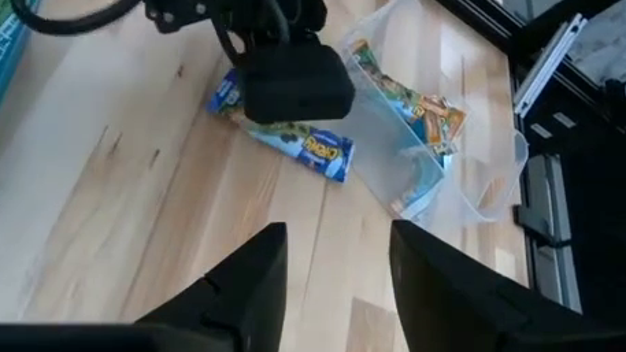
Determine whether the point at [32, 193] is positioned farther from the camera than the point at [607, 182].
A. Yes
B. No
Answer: B
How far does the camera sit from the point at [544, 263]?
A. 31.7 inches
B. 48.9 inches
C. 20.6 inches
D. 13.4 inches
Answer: C
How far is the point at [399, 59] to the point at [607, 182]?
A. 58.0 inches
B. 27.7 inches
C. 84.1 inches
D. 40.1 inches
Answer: C
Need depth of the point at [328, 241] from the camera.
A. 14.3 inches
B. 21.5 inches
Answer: A
